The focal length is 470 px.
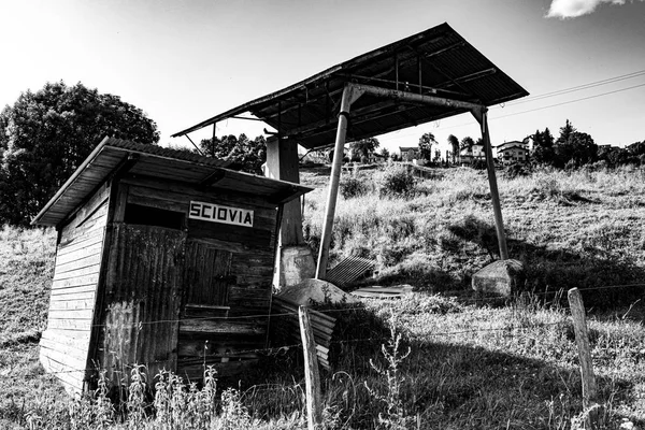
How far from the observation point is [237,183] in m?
8.78

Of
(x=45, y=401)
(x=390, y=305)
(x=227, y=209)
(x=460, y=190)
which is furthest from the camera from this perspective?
(x=460, y=190)

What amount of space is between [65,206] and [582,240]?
13.7 meters

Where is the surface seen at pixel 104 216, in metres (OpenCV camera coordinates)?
(-3.69, 0.03, 7.99)

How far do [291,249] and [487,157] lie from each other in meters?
6.25

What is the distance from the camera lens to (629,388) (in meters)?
6.26

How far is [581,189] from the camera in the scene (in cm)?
1875

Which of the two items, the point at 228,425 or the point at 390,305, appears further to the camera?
the point at 390,305

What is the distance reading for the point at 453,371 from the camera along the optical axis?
6.91 m

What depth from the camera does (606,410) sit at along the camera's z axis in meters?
5.55

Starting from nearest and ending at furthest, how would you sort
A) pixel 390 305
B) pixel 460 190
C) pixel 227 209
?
1. pixel 227 209
2. pixel 390 305
3. pixel 460 190

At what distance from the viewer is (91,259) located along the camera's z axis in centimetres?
830

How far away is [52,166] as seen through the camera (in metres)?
29.5

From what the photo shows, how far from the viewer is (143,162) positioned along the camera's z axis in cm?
755

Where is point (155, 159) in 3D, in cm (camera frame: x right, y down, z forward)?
(-264, -87, 745)

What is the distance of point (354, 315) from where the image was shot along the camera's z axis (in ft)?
30.8

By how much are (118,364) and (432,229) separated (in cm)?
1159

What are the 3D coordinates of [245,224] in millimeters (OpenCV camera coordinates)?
(-1517, 180, 9297)

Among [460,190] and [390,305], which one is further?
[460,190]

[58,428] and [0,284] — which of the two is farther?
[0,284]

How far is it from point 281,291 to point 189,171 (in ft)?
15.3

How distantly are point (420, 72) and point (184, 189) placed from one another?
7.02 metres

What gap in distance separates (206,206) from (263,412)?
411 cm
